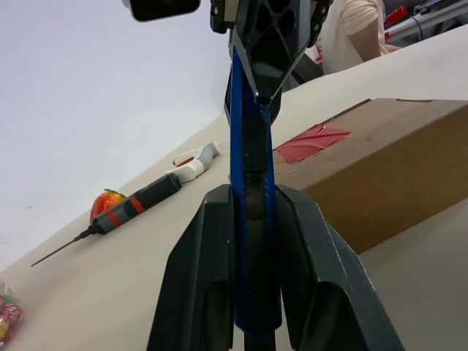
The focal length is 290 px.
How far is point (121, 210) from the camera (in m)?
0.446
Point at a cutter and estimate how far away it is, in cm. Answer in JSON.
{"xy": [251, 132], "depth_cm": 9.7}
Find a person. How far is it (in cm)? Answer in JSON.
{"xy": [357, 29], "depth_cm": 92.5}
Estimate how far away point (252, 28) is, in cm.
9.1
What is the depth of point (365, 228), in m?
0.165
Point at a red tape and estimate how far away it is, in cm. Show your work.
Pixel: (311, 141)
Edges: (282, 158), (336, 128)
Span in pixels = sqrt((336 - 282)^2 + (158 - 128)^2) = 62 px
Physical span ≈ 4.8 cm
Depth = focal length * physical span / span in pixels = 290 * 4.8 / 62 = 22.5 cm
